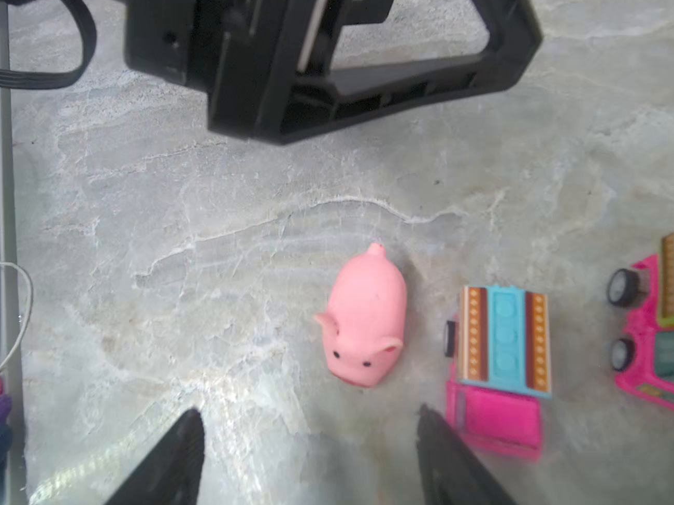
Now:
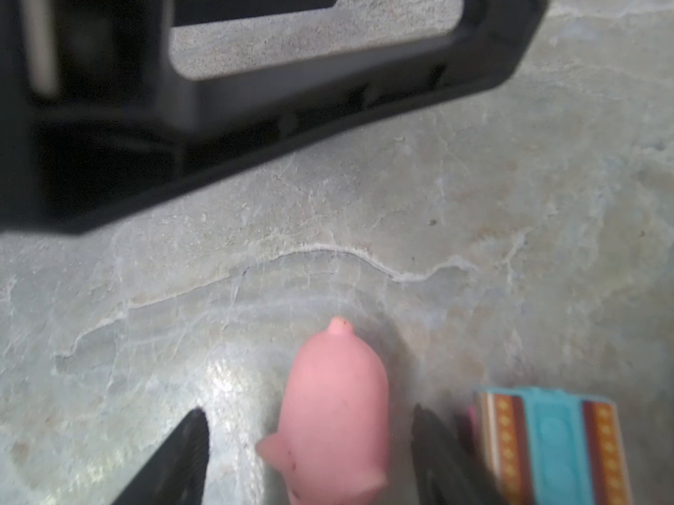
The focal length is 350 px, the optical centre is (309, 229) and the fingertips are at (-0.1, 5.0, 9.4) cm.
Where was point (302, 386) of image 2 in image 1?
[346, 285]
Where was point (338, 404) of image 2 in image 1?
[372, 297]
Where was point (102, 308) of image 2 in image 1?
[173, 241]
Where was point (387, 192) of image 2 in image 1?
[402, 160]
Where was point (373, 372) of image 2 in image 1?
[397, 278]
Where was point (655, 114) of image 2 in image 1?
[605, 110]
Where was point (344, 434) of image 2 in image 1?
[374, 316]
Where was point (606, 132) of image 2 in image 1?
[569, 122]
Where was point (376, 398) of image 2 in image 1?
[398, 295]
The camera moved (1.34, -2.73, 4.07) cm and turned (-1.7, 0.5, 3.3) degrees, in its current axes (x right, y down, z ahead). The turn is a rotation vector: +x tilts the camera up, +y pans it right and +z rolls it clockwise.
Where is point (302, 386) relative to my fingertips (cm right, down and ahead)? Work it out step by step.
In image 1: (346, 285)
Lens distortion: small
With the camera's turn undone = (346, 285) rotated by (1.7, -0.5, -3.3) degrees = (346, 272)
Parallax in y = 272 - 386 = -114 px
Pixels from centre = 272 - 229 = 43 px
Depth = (focal length * move down - pixels from centre * move ahead) / parallax = (350 * (-2.73) - 43 * 4.07) / (-114) = (-955.5 - 175.01) / (-114) = -1130.51 / (-114) = 9.9 cm
Right of the camera: about -0.2 cm
Down from the camera: about 4.2 cm
Offset = (right, down, depth) - fingertips = (-0.2, 4.2, 9.9) - (-0.1, 5.0, 9.4) = (-0.1, -0.8, 0.5) cm
Between the fingers? maybe
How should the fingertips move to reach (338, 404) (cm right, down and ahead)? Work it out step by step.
In image 1: (372, 297)
Lens distortion: small
With the camera's turn undone = (372, 297) rotated by (1.7, -0.5, -3.3) degrees = (372, 283)
Parallax in y = 283 - 404 = -121 px
Pixels from centre = 283 - 229 = 54 px
Depth = (focal length * move down - pixels from centre * move ahead) / parallax = (350 * (-2.73) - 54 * 4.07) / (-121) = (-955.5 - 219.78) / (-121) = -1175.28 / (-121) = 9.7 cm
Right of the camera: about 0.8 cm
Down from the camera: about 4.6 cm
Offset = (right, down, depth) - fingertips = (0.8, 4.6, 9.7) - (-0.1, 5.0, 9.4) = (0.9, -0.4, 0.3) cm
Between the fingers? yes
